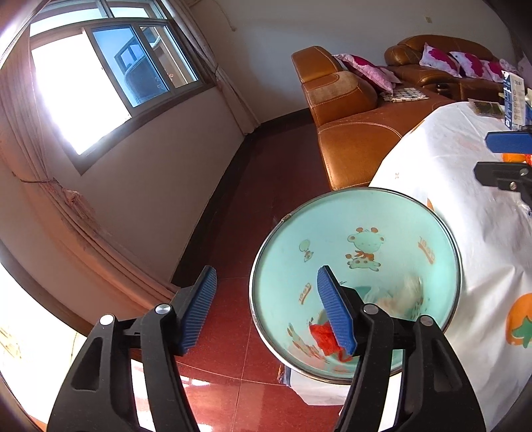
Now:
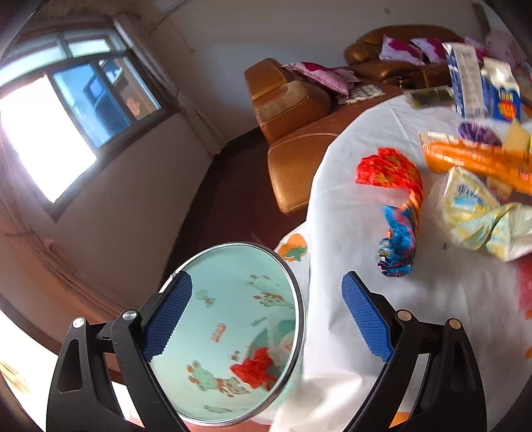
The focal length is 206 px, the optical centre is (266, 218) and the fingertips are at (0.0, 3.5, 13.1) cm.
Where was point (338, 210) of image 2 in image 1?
[455, 169]
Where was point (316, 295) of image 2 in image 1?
[463, 223]
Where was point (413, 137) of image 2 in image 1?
[481, 134]
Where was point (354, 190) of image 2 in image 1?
[460, 159]
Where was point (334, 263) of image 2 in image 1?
[469, 200]
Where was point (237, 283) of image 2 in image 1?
[338, 238]
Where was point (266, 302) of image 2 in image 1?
[353, 263]
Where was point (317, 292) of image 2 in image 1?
[463, 220]
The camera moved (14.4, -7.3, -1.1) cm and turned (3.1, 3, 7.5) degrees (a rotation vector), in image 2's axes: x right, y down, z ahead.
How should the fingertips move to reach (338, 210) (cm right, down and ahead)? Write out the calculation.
Same point in image 1: (455, 169)
Lens distortion: too large to triangulate
Depth ≈ 19.2 cm
Right of the camera ≈ 7.0 cm
Down from the camera ≈ -0.8 cm
Offset = (right, down, depth) - fingertips = (7.0, -0.8, 19.2) - (0.0, 3.5, 13.1) = (7.0, -4.3, 6.1) cm
Is that point where the fingertips would close? no
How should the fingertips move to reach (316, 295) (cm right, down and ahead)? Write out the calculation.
Same point in image 1: (463, 223)
Lens distortion: too large to triangulate
Depth ≈ 15.0 cm
Right of the camera ≈ 3.9 cm
Down from the camera ≈ 6.1 cm
Offset = (right, down, depth) - fingertips = (3.9, 6.1, 15.0) - (0.0, 3.5, 13.1) = (3.9, 2.6, 1.9) cm
Is that point where the fingertips would close? no
